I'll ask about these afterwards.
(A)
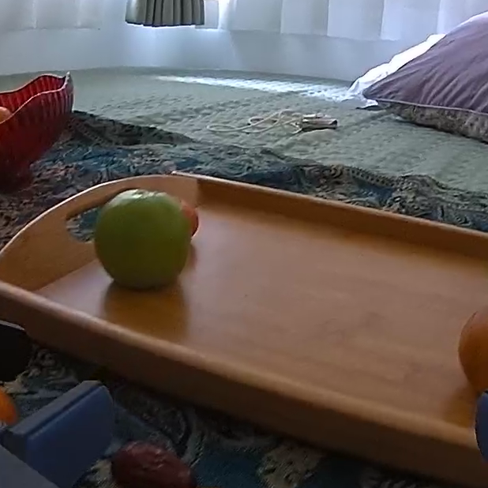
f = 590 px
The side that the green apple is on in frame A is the left.
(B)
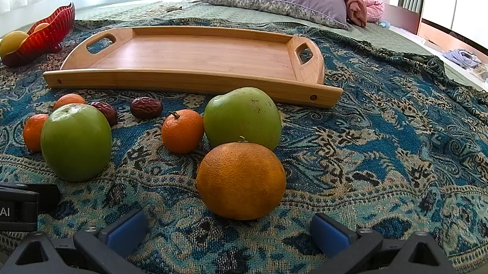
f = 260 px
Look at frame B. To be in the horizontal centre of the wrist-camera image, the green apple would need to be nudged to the right.
